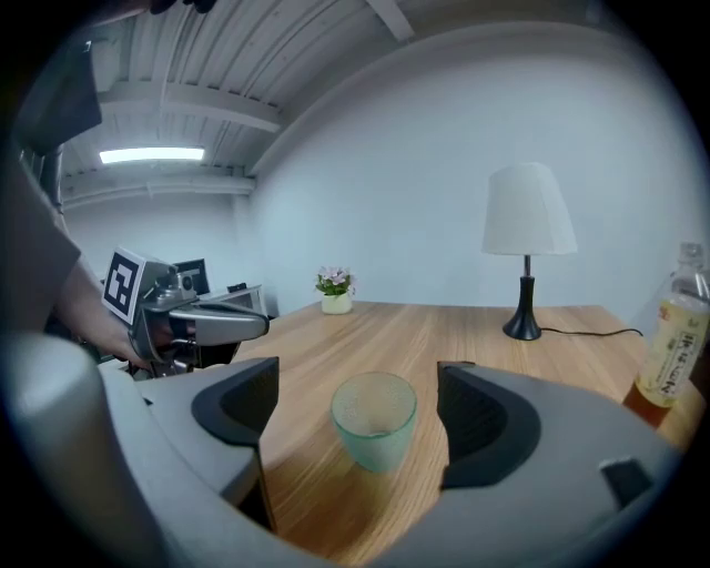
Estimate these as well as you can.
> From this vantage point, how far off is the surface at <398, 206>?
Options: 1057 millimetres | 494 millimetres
1057 millimetres
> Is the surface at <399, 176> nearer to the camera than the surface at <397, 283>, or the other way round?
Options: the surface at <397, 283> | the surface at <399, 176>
the surface at <399, 176>
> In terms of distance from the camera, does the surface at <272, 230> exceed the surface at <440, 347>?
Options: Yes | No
Yes
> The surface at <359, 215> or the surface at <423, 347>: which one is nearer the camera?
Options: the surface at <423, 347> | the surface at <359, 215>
the surface at <423, 347>
